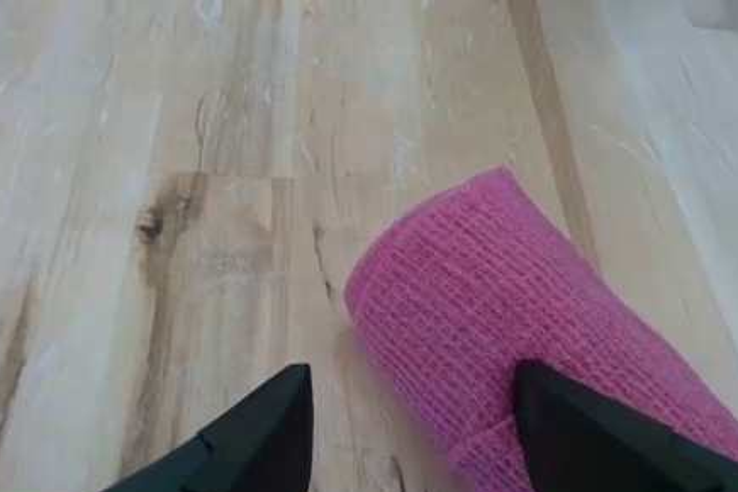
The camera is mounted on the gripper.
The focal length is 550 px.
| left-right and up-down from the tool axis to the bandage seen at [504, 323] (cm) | 2 right and 1 up |
